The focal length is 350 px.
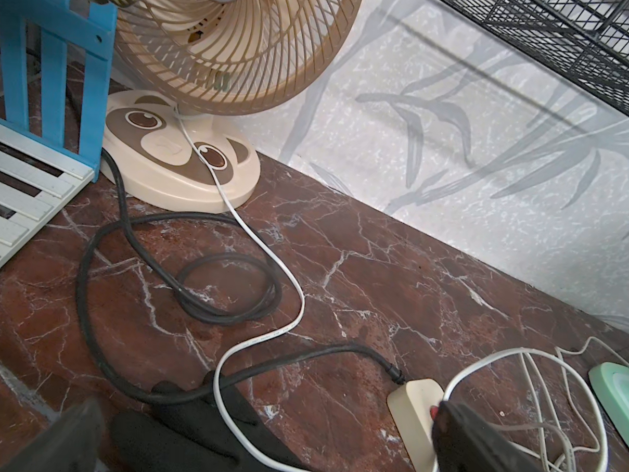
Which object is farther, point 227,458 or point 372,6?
point 372,6

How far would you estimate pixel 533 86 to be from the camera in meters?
0.53

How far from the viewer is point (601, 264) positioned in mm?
708

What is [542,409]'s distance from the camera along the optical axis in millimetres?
463

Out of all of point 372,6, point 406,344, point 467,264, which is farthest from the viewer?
point 467,264

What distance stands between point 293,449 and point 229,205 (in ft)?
0.75

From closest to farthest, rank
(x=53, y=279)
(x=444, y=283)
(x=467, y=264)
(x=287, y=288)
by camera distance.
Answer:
(x=53, y=279)
(x=287, y=288)
(x=444, y=283)
(x=467, y=264)

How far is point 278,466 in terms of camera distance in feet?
0.80

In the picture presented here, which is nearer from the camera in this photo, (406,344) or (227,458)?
(227,458)

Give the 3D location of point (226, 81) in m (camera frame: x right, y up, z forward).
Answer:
(-0.085, 0.136, 0.317)

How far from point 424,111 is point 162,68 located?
1.268 feet

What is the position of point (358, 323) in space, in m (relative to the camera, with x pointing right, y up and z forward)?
(0.045, -0.090, 0.398)

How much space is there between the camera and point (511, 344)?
525mm

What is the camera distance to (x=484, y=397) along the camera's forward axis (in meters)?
0.42

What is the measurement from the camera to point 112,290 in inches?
10.75

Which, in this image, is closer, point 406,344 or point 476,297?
point 406,344

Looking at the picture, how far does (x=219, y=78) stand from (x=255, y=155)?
17.3 centimetres

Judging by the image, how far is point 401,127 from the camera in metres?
0.56

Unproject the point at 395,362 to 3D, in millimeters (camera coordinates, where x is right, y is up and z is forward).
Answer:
(81, -124, 388)

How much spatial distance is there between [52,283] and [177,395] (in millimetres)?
131

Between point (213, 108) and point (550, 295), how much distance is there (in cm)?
66.6

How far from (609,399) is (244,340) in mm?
505

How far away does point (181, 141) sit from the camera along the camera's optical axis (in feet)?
1.32
